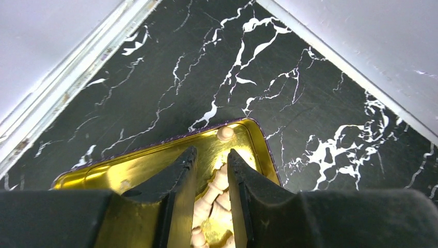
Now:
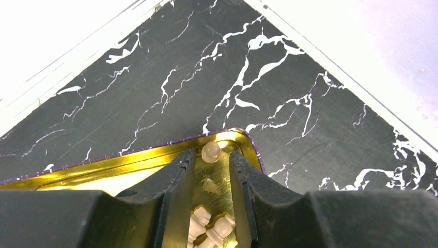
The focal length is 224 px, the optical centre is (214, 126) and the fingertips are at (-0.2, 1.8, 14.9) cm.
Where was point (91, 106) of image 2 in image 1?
[116, 95]
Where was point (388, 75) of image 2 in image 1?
[360, 47]
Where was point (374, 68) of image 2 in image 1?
[349, 41]
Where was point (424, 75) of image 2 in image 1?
[387, 46]
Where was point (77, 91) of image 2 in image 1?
[102, 82]
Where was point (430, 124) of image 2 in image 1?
[393, 84]
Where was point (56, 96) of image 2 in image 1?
[85, 88]
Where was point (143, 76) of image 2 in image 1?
[157, 64]
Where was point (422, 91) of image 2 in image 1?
[387, 59]
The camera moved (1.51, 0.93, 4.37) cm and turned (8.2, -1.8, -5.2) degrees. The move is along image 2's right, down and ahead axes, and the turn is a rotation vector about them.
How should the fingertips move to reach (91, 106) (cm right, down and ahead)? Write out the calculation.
In image 1: (116, 95)
Lens distortion: small
Corrected for the turn = (116, 95) rotated by (-8.2, 1.8, 5.2) degrees = (127, 119)
Parallax in x = 127 - 91 = 36 px
Pixels from centre = 127 - 214 = -87 px
Depth = (focal length × move right - pixels from centre × move ahead) / parallax = (224 × 1.51 - (-87) × 4.37) / 36 = (338.24 - (-380.19)) / 36 = 718.43 / 36 = 20.0 cm
Right of the camera ≈ -11.2 cm
Down from the camera ≈ -1.7 cm
From the fingertips = (right, down, depth) - fingertips = (-11.2, -1.7, 20.0) - (-0.2, 1.8, 14.9) = (-11.0, -3.5, 5.1) cm
Between the fingers? no
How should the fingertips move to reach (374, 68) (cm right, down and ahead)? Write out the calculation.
In image 1: (349, 41)
Lens distortion: small
Corrected for the turn = (349, 41) rotated by (-8.2, 1.8, 5.2) degrees = (359, 87)
Parallax in y = 87 - 68 = 19 px
Pixels from centre = 87 - 126 = -39 px
Depth = (focal length × move down - pixels from centre × move ahead) / parallax = (224 × 0.93 - (-39) × 4.37) / 19 = (208.32 - (-170.43)) / 19 = 378.75 / 19 = 19.9 cm
Right of the camera ≈ 14.4 cm
Down from the camera ≈ -5.2 cm
From the fingertips = (right, down, depth) - fingertips = (14.4, -5.2, 19.9) - (-0.2, 1.8, 14.9) = (14.6, -7.0, 5.0) cm
Between the fingers? no
